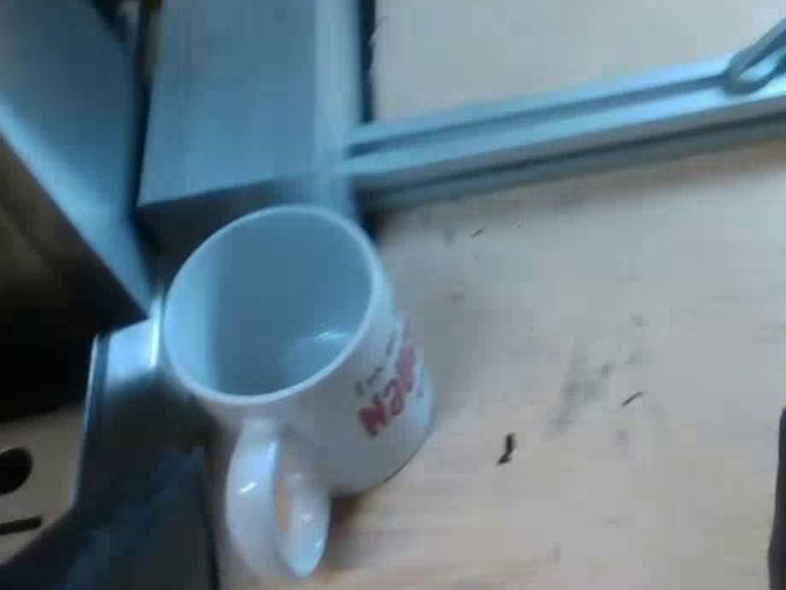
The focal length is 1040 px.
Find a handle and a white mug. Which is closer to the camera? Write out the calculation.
Handle: at (277, 498), depth ~ 36.4 cm
White mug: at (286, 336), depth ~ 42.7 cm
Comparison: 36.4 < 42.7
Closer: handle
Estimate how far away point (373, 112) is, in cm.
54.6
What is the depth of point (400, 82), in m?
0.56
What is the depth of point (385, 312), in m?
0.37
